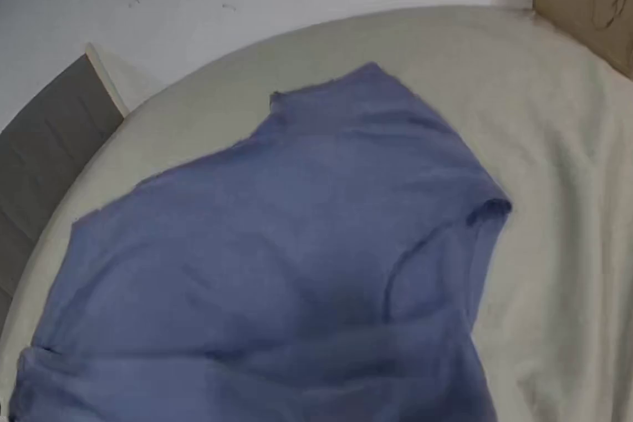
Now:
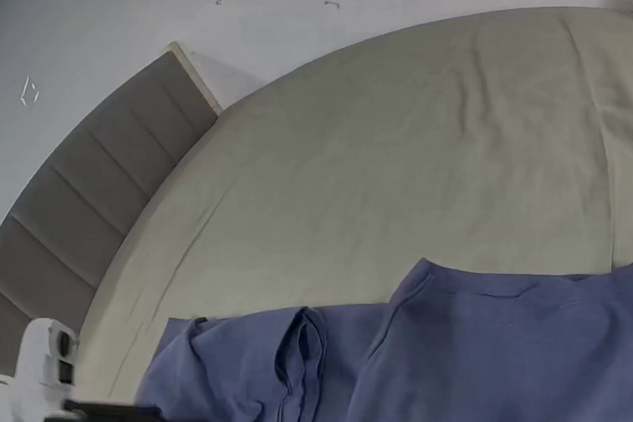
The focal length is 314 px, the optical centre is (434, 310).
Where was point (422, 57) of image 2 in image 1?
[278, 68]
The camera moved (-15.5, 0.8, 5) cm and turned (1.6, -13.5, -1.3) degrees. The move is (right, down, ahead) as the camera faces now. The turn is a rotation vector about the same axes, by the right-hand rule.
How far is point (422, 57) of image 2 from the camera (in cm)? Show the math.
In image 1: (278, 68)
Lens distortion: too large to triangulate
Depth by eye ≈ 46.1 cm
